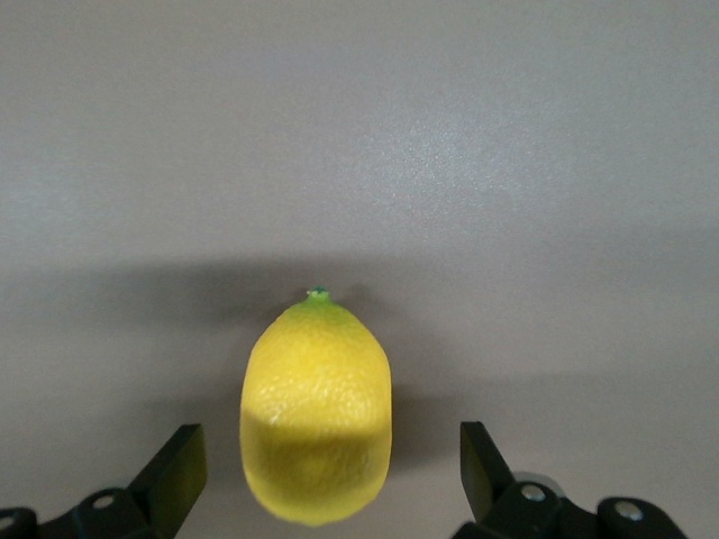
distance camera the lemon at (317, 414)
In cm, please. 14.8 centimeters
distance camera point (503, 64)
In cm, please. 19.1 centimeters
distance camera point (564, 176)
In cm, please. 19.6 centimeters
distance camera point (697, 359)
In cm, please. 20.5 centimeters
distance camera point (276, 71)
In cm, please. 19.1 centimeters
